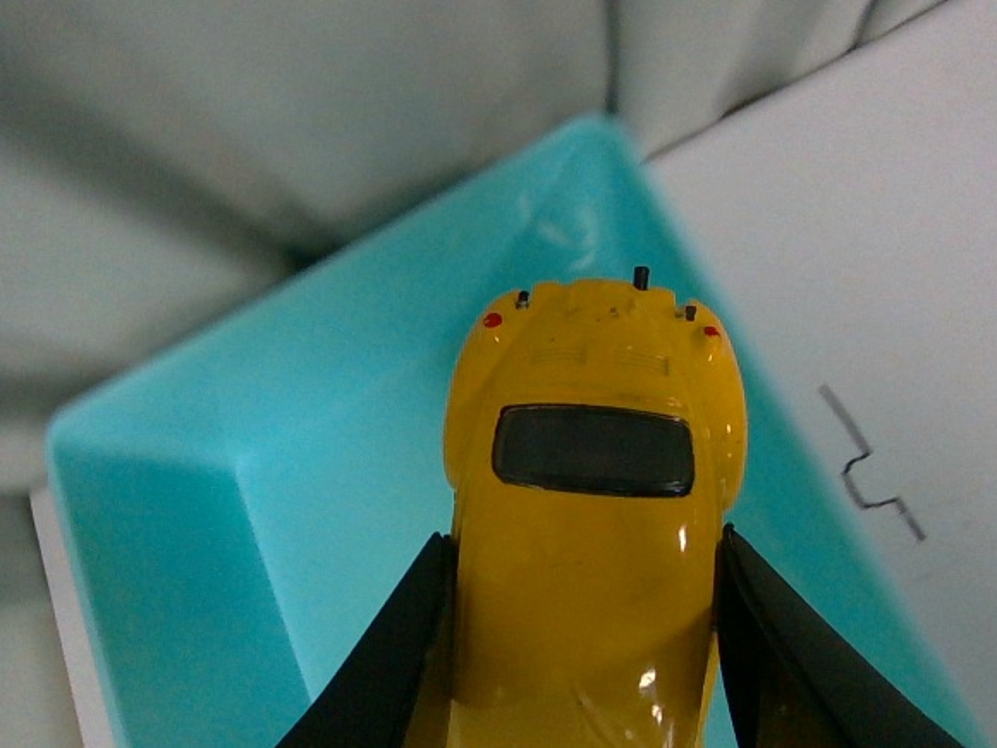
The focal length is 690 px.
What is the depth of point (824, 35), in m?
0.296
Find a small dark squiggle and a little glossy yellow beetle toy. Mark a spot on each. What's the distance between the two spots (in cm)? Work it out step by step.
Small dark squiggle: pixel (862, 502), depth: about 28.2 cm
Little glossy yellow beetle toy: pixel (595, 429), depth: about 8.9 cm
Offset in the image plane: about 14.1 cm
Depth offset = 28.2 - 8.9 = 19.3 cm
Straight-line distance = sqrt(offset in the image plane^2 + depth offset^2) = sqrt(14.1^2 + 19.3^2) = 23.9 cm
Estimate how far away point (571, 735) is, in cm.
8.2
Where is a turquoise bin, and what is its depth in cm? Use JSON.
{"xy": [251, 489], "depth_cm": 33.8}
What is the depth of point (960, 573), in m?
0.270
